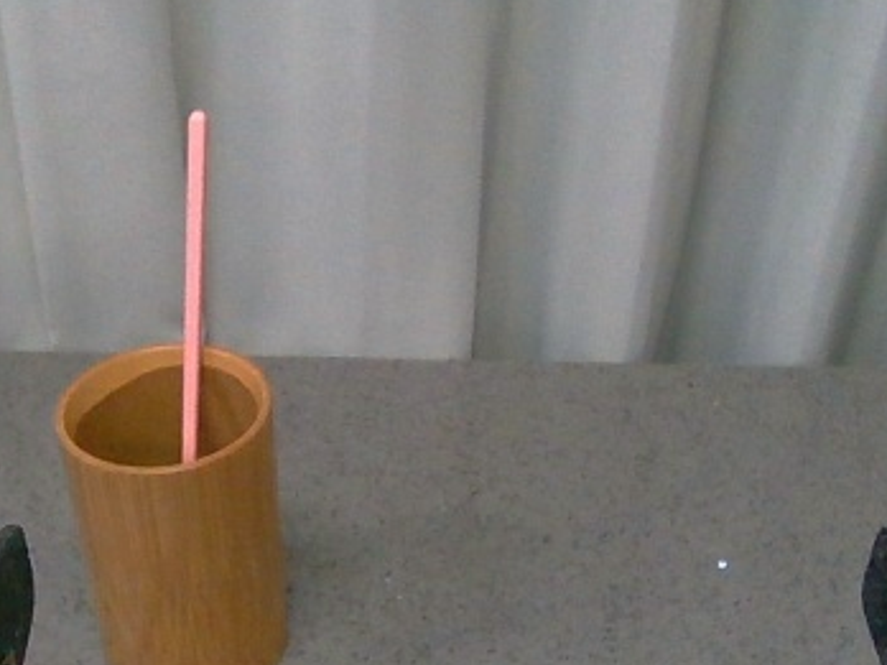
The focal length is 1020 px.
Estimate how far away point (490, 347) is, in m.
0.684
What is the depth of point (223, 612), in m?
0.397
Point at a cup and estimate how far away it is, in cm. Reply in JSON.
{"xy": [182, 541], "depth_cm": 36.8}
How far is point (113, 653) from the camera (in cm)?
41.7
